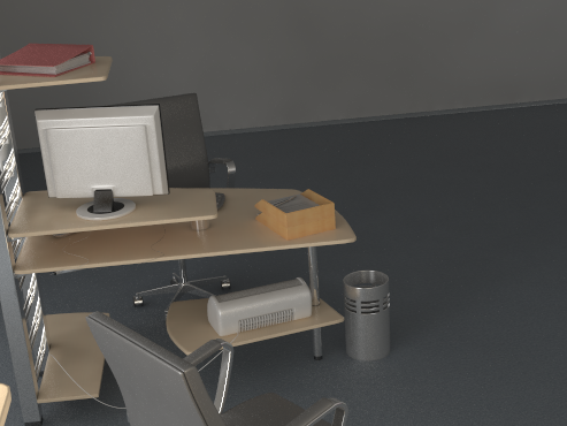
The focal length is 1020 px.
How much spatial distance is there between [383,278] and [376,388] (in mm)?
546

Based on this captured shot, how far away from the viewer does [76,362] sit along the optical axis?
4.57 metres

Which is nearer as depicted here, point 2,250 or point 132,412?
point 132,412

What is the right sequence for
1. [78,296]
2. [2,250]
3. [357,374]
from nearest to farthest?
[2,250], [357,374], [78,296]

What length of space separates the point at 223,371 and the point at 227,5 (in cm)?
550

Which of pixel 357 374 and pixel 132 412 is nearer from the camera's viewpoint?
pixel 132 412

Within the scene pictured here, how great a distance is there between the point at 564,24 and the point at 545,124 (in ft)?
3.19

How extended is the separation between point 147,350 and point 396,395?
1.99m

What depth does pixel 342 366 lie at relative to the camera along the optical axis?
4662 millimetres

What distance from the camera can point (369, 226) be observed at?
20.9 ft

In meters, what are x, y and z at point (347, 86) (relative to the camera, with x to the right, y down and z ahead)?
(0.53, -1.04, 8.65)

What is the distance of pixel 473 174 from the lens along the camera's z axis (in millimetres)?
7191

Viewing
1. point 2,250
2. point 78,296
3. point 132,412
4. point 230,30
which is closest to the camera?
point 132,412

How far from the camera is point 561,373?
4478 mm

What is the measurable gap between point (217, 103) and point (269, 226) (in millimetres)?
4395

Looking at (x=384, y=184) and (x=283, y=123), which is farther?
(x=283, y=123)

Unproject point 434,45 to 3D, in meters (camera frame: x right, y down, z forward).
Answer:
(1.24, -1.37, 8.61)

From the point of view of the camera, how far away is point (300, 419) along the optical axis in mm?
2788

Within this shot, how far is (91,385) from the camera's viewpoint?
4.36m

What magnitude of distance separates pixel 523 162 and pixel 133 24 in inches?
129

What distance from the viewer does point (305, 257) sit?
595 centimetres

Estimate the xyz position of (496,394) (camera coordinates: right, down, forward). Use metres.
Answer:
(0.91, 0.77, 4.35)

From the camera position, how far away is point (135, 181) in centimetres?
415
